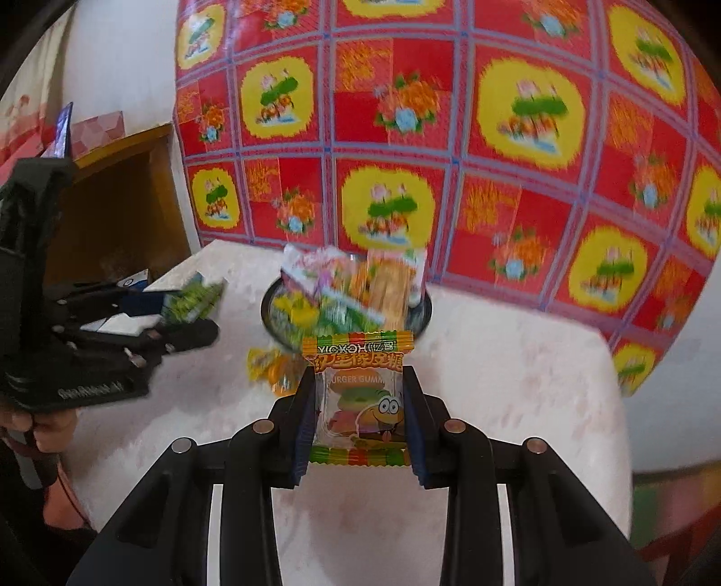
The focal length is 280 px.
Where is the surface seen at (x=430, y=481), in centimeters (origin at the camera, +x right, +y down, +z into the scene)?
(1.9, 5.0, 6.5)

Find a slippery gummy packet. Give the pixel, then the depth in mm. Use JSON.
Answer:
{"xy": [361, 397], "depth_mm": 103}

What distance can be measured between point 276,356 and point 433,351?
0.14 m

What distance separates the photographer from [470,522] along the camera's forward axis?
1.66 inches

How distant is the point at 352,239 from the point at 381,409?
284 mm

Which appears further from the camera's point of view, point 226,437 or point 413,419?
point 226,437

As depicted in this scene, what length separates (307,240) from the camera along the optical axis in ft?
1.25

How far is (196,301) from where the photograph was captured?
15.2 cm

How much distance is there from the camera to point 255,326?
274mm

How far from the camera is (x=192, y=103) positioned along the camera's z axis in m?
0.29

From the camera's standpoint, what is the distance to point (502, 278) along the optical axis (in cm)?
30.5

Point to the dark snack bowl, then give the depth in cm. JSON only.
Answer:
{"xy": [424, 311], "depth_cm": 27.1}

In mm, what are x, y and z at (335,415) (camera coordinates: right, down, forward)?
(-10, 45, 102)

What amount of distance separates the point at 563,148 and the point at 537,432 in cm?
26.6

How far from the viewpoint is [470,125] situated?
220 mm

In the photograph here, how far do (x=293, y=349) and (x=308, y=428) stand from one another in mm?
143

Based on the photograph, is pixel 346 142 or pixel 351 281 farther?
pixel 346 142

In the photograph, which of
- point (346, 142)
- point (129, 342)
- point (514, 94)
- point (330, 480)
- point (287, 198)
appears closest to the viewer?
point (129, 342)

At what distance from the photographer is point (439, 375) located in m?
0.23
